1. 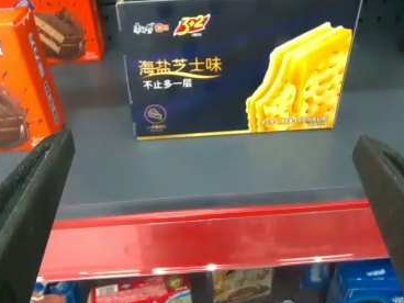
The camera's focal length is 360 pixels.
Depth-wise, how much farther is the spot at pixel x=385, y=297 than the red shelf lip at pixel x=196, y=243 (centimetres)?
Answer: Roughly 25.6cm.
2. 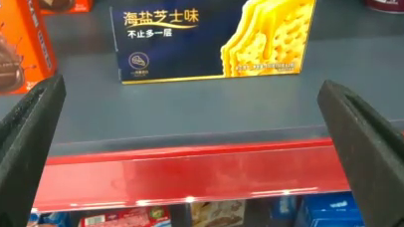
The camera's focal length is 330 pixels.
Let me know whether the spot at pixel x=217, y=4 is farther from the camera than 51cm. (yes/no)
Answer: No.
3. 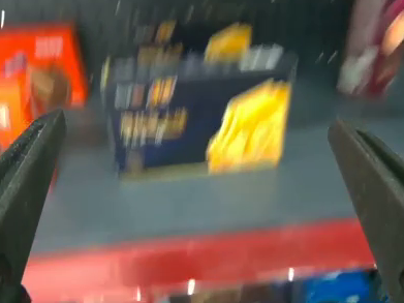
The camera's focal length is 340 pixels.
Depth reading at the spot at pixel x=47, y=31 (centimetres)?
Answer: Roughly 40.2cm.
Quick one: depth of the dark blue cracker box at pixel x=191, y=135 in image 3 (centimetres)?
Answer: Roughly 30.5cm.
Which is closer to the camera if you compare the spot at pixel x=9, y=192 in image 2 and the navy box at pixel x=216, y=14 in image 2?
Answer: The spot at pixel x=9, y=192 in image 2.
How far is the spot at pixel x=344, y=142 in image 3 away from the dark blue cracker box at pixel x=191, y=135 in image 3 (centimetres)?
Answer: Roughly 19.4cm.
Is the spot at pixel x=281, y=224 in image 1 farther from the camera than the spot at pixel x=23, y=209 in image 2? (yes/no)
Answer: Yes.
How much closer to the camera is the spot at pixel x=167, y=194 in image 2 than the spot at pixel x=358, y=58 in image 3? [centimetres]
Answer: 20.5cm.
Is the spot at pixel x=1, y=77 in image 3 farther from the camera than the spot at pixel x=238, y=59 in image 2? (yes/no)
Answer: Yes.
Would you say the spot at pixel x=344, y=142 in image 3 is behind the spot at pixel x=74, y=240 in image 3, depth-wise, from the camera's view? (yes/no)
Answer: No.
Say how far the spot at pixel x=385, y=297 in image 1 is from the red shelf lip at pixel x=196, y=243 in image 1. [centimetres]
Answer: Roughly 38.6cm.
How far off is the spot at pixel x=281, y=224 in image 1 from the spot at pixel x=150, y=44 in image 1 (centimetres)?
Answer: Roughly 14.7cm.
